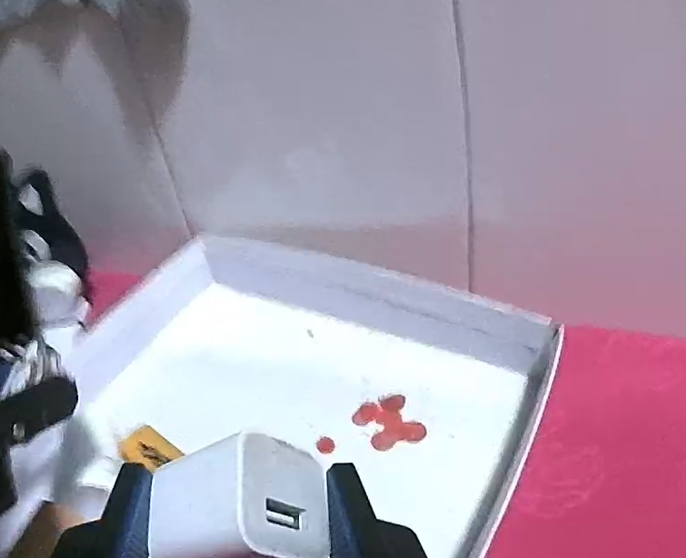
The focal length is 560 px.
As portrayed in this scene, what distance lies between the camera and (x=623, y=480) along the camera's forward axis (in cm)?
24.2

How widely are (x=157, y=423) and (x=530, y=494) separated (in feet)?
0.688

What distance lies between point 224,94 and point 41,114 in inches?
6.05

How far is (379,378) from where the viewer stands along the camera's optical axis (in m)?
0.315

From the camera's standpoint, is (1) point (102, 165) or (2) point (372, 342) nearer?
(2) point (372, 342)

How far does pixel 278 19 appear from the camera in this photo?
0.913 feet

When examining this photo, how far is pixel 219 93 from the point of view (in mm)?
315

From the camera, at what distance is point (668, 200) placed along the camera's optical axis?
27.0 cm

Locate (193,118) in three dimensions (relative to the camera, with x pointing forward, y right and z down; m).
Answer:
(0.330, -0.090, -0.101)

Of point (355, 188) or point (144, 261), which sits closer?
point (355, 188)

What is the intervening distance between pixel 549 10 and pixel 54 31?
0.299m

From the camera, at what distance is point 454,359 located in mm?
320

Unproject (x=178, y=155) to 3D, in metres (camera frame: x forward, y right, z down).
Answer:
(0.350, -0.105, -0.082)

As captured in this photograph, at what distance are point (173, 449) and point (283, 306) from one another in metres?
0.132

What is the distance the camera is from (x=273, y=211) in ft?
1.169

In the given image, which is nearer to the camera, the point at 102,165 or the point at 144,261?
the point at 102,165

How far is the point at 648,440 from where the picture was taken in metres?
0.258
